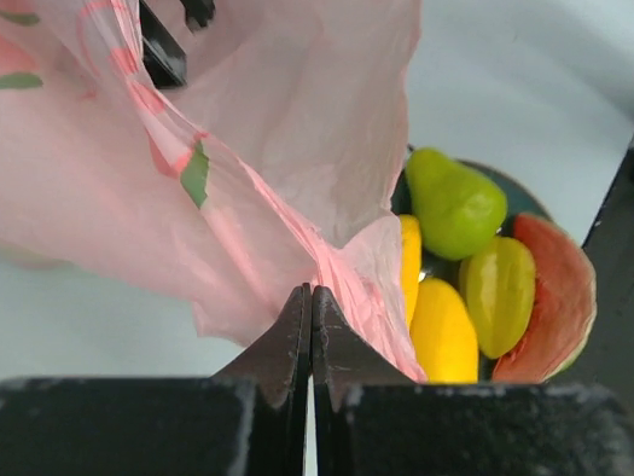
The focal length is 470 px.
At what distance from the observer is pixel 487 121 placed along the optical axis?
455mm

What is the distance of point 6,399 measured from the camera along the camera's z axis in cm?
3.4

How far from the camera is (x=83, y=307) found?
34.8cm

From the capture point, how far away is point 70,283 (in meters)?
0.348

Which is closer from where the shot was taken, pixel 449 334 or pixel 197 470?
pixel 197 470

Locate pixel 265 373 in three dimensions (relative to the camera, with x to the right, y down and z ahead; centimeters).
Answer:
(-0.9, 2.4, 8.2)

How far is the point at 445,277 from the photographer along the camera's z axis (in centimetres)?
38.8

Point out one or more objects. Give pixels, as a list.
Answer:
- pink film [339, 282]

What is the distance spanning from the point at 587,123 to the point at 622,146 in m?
0.045

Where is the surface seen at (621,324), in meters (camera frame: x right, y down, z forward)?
(0.286, 0.081, 0.438)

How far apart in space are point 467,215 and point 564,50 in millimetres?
275

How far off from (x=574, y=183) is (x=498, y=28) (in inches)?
6.88

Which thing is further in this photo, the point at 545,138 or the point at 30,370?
the point at 545,138

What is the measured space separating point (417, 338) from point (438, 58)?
0.279 meters

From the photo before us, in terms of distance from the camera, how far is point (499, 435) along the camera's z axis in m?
0.032

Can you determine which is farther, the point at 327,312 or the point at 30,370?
the point at 30,370

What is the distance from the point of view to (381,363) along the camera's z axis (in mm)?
88

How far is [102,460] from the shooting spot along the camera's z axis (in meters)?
0.031
